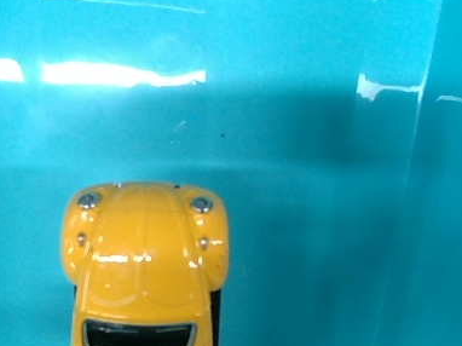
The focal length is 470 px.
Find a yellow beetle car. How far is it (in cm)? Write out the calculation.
Position in the image: (144, 252)
Opposite edges: (71, 342), (215, 342)
Apparent span = 215 - 71 = 144 px
Physical span ~ 4.0 cm
Depth = focal length * physical span / apparent span = 470 * 4.0 / 144 = 13.1 cm
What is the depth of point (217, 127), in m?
0.21
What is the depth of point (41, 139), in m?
0.21
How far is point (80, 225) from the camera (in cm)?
13.4
